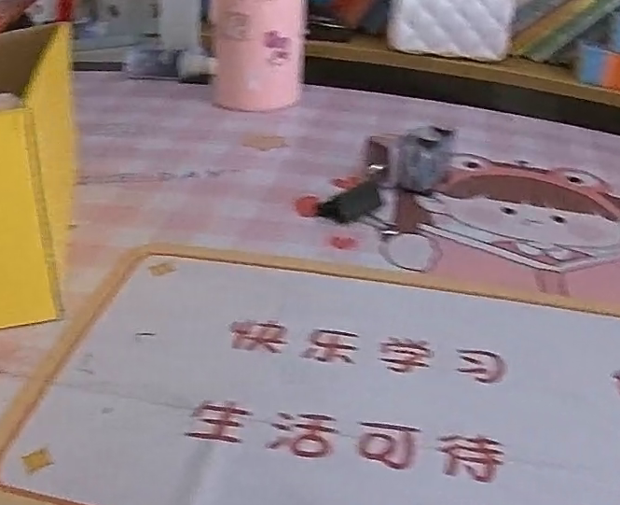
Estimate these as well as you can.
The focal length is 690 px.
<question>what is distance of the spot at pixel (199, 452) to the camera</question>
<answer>28.4 centimeters</answer>
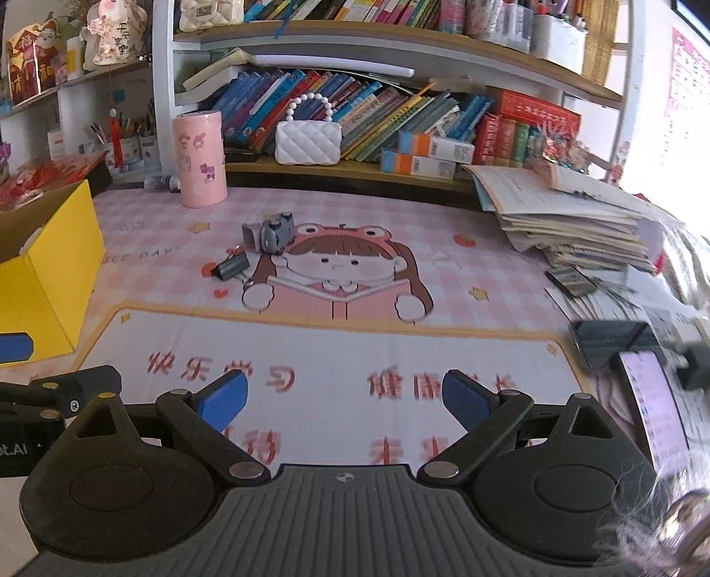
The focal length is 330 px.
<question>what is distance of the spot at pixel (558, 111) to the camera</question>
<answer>53.5 centimeters</answer>
